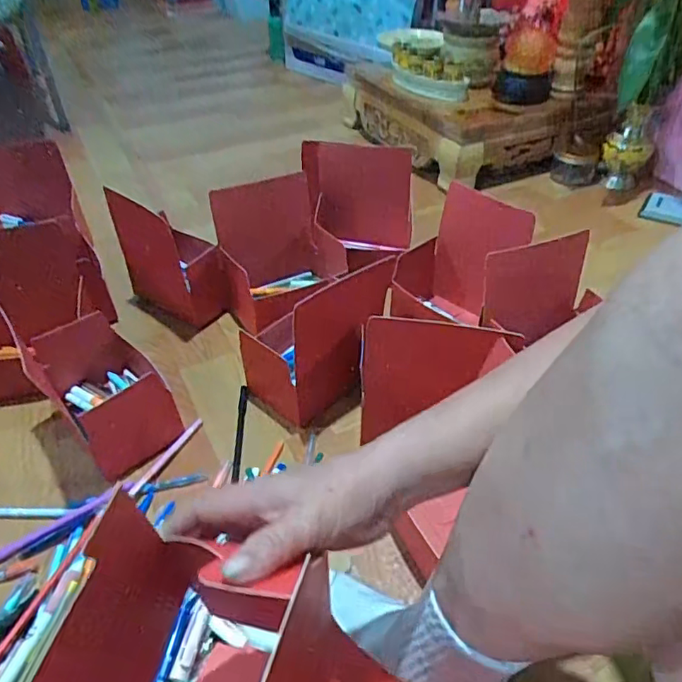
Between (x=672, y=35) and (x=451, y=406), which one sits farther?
(x=672, y=35)

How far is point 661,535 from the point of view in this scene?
20.3cm

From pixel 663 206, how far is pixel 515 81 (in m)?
0.398

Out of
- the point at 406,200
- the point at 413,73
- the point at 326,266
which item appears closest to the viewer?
the point at 326,266

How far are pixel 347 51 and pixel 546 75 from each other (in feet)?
2.784

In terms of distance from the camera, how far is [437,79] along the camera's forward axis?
1234 millimetres

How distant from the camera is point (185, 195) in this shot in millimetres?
1244

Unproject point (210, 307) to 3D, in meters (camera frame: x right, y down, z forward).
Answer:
(-0.195, -0.050, 0.834)

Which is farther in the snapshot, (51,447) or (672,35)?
(672,35)

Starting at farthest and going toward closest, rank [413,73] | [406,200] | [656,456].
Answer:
[413,73], [406,200], [656,456]

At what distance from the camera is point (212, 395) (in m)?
0.759

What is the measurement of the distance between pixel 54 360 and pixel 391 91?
1.065 m

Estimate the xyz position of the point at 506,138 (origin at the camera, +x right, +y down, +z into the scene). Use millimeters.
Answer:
(332, -408, 1119)

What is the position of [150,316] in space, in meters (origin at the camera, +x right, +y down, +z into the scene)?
(-0.301, -0.038, 0.879)

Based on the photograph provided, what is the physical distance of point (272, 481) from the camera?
1.077ft

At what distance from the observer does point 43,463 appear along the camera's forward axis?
2.143 feet

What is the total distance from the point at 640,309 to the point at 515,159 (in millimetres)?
1035

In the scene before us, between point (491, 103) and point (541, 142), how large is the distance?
5.31 inches

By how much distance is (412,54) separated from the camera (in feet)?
4.535

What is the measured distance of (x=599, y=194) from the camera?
112.5cm

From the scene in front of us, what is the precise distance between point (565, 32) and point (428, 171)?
0.371 metres

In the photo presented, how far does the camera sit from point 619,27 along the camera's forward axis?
1053mm

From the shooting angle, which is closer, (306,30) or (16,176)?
(16,176)
